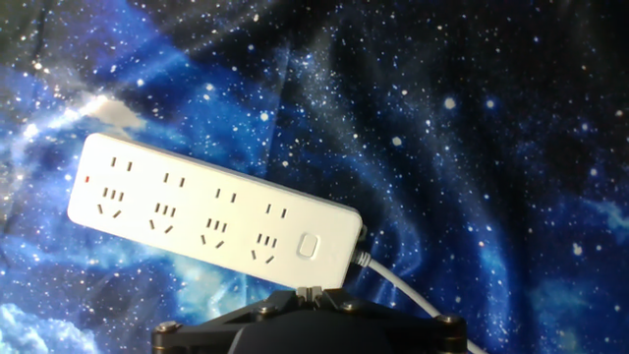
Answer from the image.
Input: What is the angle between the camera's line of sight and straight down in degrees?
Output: 6 deg.
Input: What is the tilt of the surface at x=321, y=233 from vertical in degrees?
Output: 86 deg.
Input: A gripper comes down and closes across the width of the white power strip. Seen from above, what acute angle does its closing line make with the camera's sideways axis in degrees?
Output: 75 deg.
